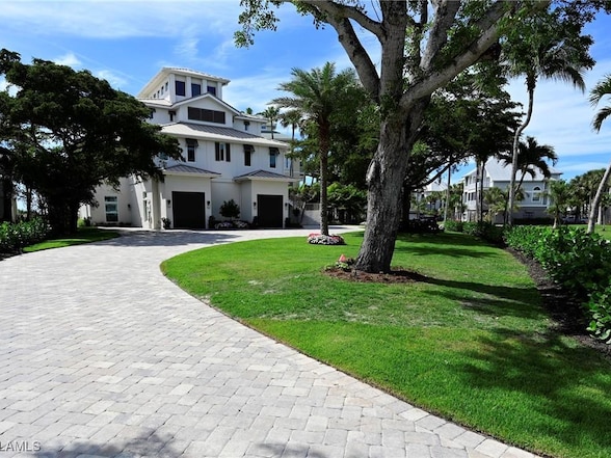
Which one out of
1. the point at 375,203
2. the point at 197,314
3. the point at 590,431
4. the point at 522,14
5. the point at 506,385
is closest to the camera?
the point at 590,431

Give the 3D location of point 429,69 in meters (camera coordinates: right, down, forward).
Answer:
(2.45, -3.17, 7.78)

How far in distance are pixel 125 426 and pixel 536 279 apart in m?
9.69

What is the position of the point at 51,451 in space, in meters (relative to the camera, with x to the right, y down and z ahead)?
(-1.95, 1.70, 2.94)

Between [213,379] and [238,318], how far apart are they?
2.34m

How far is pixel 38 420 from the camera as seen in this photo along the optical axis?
3.38 m

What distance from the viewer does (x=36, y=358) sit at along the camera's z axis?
479cm

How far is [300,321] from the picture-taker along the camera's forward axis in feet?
20.3

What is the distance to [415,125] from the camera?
848 centimetres

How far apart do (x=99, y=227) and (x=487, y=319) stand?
3313 cm

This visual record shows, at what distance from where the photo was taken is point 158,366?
15.1 feet

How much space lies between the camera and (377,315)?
6429 millimetres

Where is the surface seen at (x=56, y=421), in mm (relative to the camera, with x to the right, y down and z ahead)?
(-2181, 1685, 3369)

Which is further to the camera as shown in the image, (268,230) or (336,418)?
(268,230)

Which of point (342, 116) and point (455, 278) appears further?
point (342, 116)

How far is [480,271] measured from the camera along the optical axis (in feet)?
36.3

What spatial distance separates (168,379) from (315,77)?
1726 cm

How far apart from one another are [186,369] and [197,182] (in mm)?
27576

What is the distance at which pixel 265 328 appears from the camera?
5.94 metres

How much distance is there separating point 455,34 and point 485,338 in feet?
17.5

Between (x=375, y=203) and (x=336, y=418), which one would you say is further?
(x=375, y=203)

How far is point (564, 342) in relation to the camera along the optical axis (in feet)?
17.4

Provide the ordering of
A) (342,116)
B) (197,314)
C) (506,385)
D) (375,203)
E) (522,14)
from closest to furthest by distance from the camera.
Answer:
1. (506,385)
2. (522,14)
3. (197,314)
4. (375,203)
5. (342,116)
